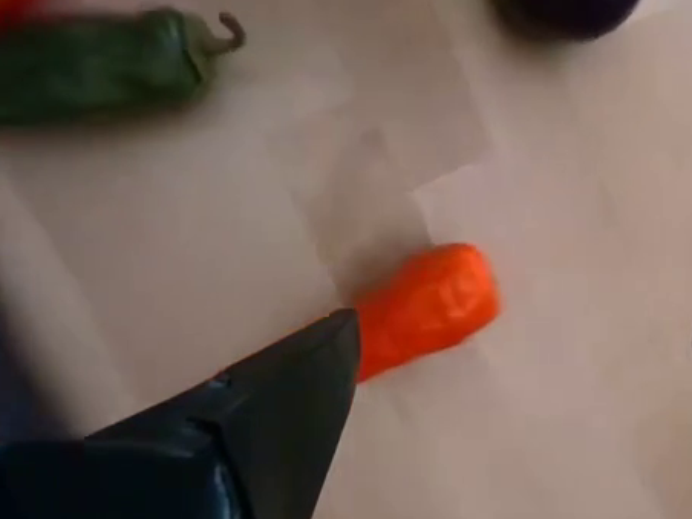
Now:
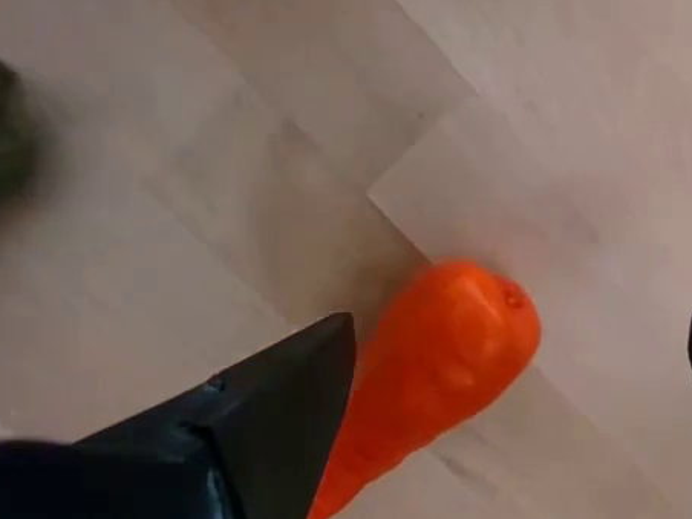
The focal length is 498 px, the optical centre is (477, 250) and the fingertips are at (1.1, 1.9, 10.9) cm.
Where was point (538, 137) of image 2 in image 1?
[524, 188]
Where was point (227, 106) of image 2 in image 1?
[339, 107]
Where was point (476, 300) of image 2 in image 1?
[473, 266]
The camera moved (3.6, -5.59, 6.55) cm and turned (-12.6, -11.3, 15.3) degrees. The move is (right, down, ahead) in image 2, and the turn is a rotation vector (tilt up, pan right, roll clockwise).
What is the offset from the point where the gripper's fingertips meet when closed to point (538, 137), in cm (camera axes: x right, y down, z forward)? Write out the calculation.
Match in image 1: (524, 188)
Lens distortion: small
Without the rotation = (524, 188) rotated by (12.6, 11.3, -15.3) degrees = (596, 43)
Parallax in y = 43 - 137 = -94 px
Pixels from centre = 43 - 250 = -207 px
Depth = (focal length · move down - pixels from centre · move ahead) / parallax = (498 · (-5.59) - (-207) · 6.55) / (-94) = (-2783.82 - (-1355.85)) / (-94) = -1427.97 / (-94) = 15.2 cm
Right of the camera = (x - centre x) · depth / focal length = (538 - 477) · 15.2 / 498 = 1.9 cm
Down from the camera = (y - centre y) · depth / focal length = (137 - 250) · 15.2 / 498 = -3.4 cm
From the fingertips = (right, down, depth) - fingertips = (1.9, -3.4, 15.2) - (1.1, 1.9, 10.9) = (0.8, -5.3, 4.3) cm
Is that point where the fingertips would close? no
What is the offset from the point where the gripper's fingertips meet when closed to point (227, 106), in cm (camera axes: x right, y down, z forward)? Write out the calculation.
Match in image 1: (339, 107)
Lens distortion: small
Without the rotation = (339, 107) rotated by (12.6, 11.3, -15.3) degrees = (384, 21)
Parallax in x = 384 - 227 = 157 px
Pixels from centre = 384 - 477 = -93 px
Depth = (focal length · move right - pixels from centre · move ahead) / parallax = (498 · 3.6 - (-93) · 6.55) / 157 = (1792.8 - (-609.15)) / 157 = 2401.95 / 157 = 15.3 cm
Right of the camera = (x - centre x) · depth / focal length = (227 - 477) · 15.3 / 498 = -7.7 cm
Down from the camera = (y - centre y) · depth / focal length = (106 - 250) · 15.3 / 498 = -4.4 cm
From the fingertips = (right, down, depth) - fingertips = (-7.7, -4.4, 15.3) - (1.1, 1.9, 10.9) = (-8.8, -6.3, 4.4) cm
Is that point where the fingertips would close? no
